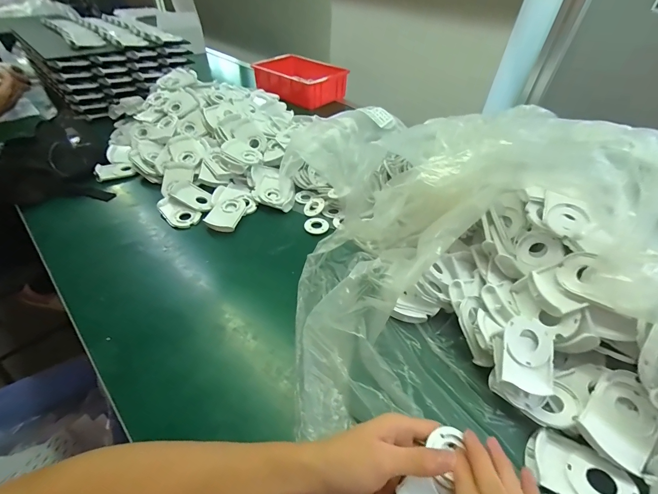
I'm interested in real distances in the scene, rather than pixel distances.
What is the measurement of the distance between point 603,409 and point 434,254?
0.23 meters

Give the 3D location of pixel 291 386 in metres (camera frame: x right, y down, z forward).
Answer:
(-0.043, 0.162, 0.364)

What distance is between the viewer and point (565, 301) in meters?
0.36

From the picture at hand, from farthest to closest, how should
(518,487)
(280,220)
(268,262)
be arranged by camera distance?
1. (280,220)
2. (268,262)
3. (518,487)

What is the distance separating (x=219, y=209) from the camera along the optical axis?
591 millimetres

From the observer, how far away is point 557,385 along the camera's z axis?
0.34 meters

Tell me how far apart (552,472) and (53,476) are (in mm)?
441

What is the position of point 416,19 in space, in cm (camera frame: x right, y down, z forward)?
(48.7, -126.3, 173.7)

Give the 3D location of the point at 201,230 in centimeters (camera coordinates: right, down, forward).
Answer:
(-23.4, -2.9, 57.2)

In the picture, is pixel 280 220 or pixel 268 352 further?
pixel 280 220

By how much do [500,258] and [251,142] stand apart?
0.56 m

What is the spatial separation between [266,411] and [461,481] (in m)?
0.20

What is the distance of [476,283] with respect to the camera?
17.36 inches

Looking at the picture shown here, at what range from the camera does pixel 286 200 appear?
62.2 cm

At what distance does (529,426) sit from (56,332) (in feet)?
5.41

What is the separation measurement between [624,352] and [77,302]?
751 millimetres

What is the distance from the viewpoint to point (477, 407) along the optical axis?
1.167 feet

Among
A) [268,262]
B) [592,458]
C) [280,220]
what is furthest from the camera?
[280,220]

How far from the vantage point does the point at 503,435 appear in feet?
1.10

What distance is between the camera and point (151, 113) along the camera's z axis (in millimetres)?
808

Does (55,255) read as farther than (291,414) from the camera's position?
Yes

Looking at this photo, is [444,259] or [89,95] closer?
[444,259]

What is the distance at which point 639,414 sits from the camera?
31.8 centimetres
